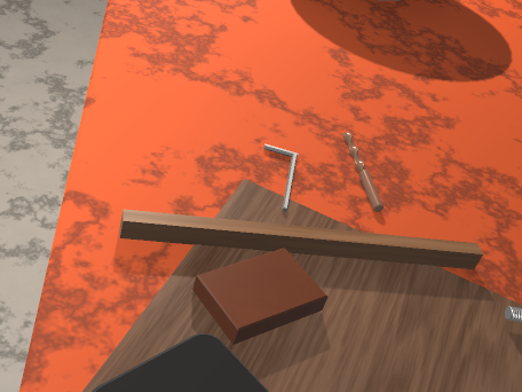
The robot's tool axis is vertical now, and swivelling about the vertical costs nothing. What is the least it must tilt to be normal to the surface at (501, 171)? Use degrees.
0
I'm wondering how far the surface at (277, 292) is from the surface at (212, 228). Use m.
0.053
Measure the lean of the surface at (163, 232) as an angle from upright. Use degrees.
0
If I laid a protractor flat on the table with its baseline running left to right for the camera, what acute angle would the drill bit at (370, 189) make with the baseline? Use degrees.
81
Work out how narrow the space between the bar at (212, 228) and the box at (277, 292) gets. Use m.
0.008
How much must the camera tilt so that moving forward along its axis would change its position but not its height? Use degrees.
37
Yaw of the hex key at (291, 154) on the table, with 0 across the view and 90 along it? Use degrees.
82
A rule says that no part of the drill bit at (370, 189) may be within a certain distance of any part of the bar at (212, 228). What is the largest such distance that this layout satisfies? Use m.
0.035
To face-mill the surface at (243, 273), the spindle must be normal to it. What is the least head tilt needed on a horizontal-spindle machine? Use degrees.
90
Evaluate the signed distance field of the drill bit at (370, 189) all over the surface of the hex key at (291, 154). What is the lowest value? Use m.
0.040
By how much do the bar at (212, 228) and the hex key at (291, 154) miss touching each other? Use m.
0.026
